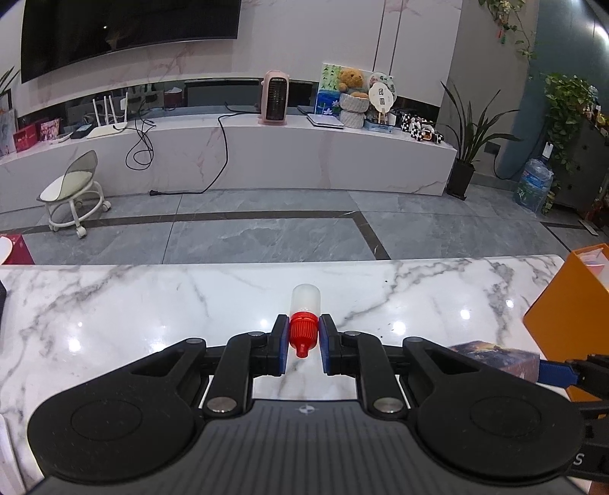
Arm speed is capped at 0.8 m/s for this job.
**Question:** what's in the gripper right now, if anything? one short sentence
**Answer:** The gripper is holding a small bottle with a red tip and a whitish body.

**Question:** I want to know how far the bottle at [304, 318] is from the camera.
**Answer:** around 14.7 centimeters

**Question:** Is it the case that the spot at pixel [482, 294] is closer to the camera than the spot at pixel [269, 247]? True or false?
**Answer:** true

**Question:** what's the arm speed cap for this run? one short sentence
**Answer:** The arm speed is capped at 0.8 m/s.

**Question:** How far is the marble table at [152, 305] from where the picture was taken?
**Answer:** around 24.7 centimeters

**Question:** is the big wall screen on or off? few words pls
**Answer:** off, screen is dark

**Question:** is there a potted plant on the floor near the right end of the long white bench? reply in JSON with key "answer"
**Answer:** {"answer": "yes"}

